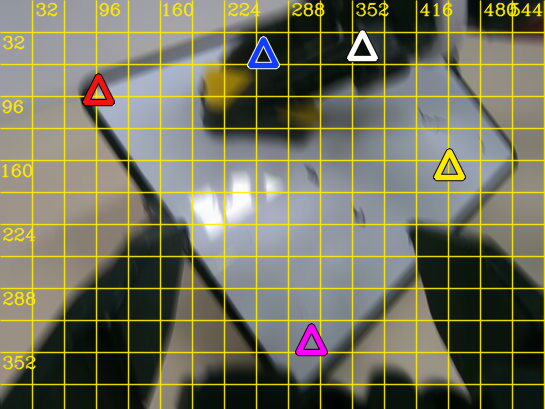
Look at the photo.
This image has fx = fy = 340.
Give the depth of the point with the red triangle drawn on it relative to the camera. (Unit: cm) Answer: approx. 17.2 cm
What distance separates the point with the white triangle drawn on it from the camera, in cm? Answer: approx. 16.2 cm
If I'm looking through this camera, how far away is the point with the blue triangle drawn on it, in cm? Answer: approx. 18.4 cm
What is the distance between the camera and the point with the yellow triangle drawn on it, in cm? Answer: approx. 24.3 cm
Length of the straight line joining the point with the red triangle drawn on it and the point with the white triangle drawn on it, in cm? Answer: approx. 13.6 cm
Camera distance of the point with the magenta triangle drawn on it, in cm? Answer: approx. 16.7 cm
